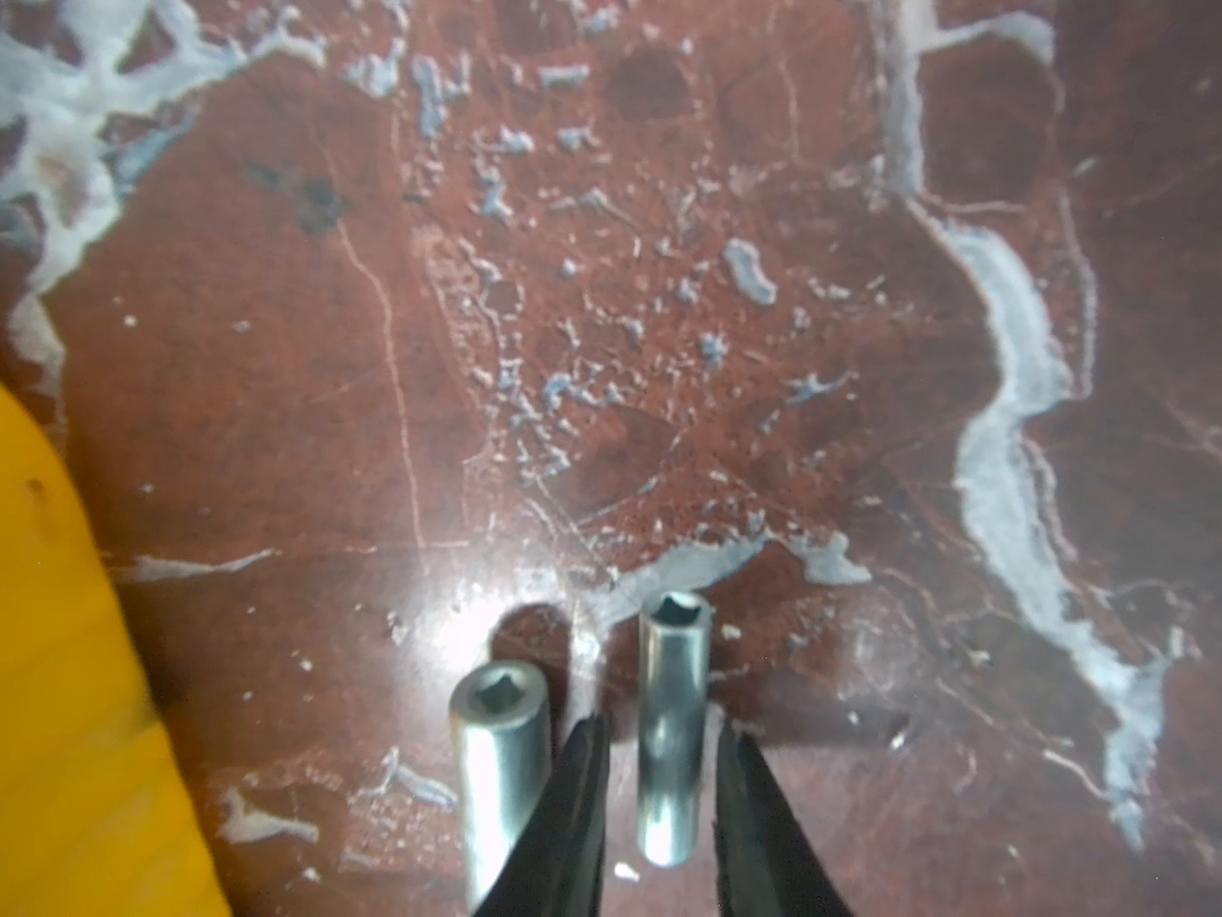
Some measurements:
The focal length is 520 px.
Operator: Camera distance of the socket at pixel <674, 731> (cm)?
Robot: 8.8 centimetres
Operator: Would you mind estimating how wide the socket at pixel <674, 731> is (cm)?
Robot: 1.2 centimetres
